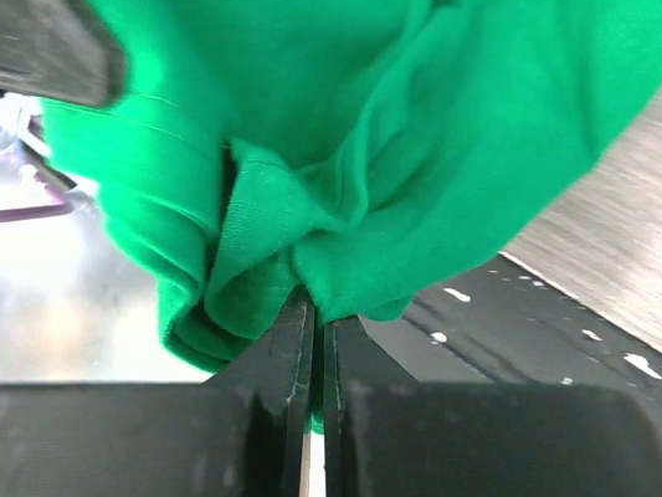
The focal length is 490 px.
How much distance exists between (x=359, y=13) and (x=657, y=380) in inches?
8.69

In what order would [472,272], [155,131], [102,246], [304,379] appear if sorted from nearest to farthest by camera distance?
[304,379] < [155,131] < [472,272] < [102,246]

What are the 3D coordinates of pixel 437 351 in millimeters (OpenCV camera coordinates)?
(61, 58, 277)

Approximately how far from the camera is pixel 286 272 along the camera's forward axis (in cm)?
13.9

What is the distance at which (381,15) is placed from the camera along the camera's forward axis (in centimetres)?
20.7

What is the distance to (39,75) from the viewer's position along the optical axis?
0.096 m

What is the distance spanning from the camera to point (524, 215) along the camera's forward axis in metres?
0.226

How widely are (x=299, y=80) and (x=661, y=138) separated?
0.558 ft

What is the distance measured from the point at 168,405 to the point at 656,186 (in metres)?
0.257

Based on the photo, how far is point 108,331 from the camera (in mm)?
388

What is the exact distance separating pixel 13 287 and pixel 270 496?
0.467m

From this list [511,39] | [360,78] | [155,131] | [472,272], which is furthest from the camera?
[472,272]

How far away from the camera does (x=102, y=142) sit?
0.108m

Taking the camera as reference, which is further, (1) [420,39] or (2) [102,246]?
(2) [102,246]

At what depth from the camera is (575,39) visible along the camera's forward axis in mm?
223

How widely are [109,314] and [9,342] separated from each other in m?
0.135

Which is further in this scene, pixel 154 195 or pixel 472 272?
pixel 472 272

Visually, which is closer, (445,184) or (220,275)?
(220,275)

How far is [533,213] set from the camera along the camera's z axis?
229 mm

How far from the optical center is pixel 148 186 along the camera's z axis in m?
0.109

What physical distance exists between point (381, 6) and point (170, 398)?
209mm

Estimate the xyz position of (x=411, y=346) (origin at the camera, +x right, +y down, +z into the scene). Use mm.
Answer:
(47, 57, 283)

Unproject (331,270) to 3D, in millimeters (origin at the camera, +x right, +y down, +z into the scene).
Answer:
(0, 6, 144)
